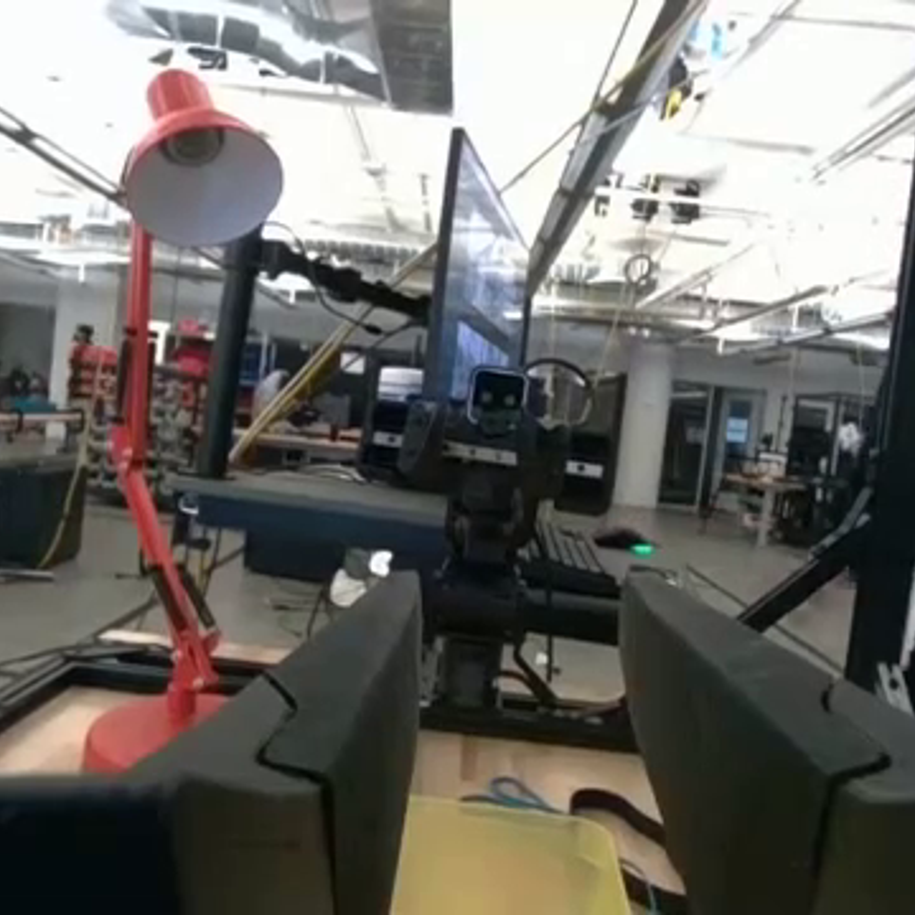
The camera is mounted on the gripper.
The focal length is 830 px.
The translucent yellow bin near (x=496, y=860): nearer than 80 centimeters to the end effector's fingertips?
Answer: yes
